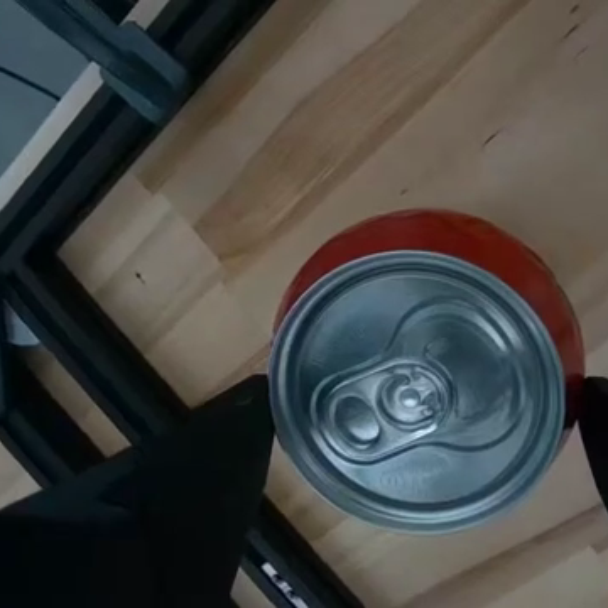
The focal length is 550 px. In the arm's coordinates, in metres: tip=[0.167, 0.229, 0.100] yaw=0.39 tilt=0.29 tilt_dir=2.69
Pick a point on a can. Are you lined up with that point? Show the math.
Can: pixel (426, 348)
Going straight down, the gripper lands at: (434, 404)
Gap right in the picture ≈ 0.000 m
Gap up in the picture ≈ 0.015 m
Picture right, in the arm's axes = (cos(yaw), sin(yaw)) = (cos(0.39), sin(0.39)) = (0.925, 0.380)
Picture up, in the arm's axes = (-sin(yaw), cos(yaw)) = (-0.380, 0.925)
Move = gap right × picture right + gap up × picture up = 0.000 × (0.925, 0.380) + 0.015 × (-0.380, 0.925) = (-0.006, 0.014) m
New position = tip + move = (0.167, 0.229) + (-0.006, 0.014) = (0.161, 0.243) m
Distance to move = √((-0.006)² + 0.014²) = 0.015 m
Lined up (within 0.02 m)? 0.015 < 0.02, so yes
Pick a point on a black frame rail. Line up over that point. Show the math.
Black frame rail: pixel (10, 272)
Going straight down, the gripper lands at: (434, 404)
Gap right in the picture ≈ -0.190 m
Gap up in the picture ≈ 0.020 m
Picture right, in the arm's axes = (cos(yaw), sin(yaw)) = (cos(0.39), sin(0.39)) = (0.925, 0.380)
Picture up, in the arm's axes = (-sin(yaw), cos(yaw)) = (-0.380, 0.925)
Move = gap right × picture right + gap up × picture up = -0.190 × (0.925, 0.380) + 0.020 × (-0.380, 0.925) = (-0.183, -0.054) m
New position = tip + move = (0.167, 0.229) + (-0.183, -0.054) = (-0.016, 0.175) m
Distance to move = √((-0.183)² + (-0.054)²) = 0.191 m
Lined up to begin with (within 0.02 m)? 0.191 ≥ 0.02, so no
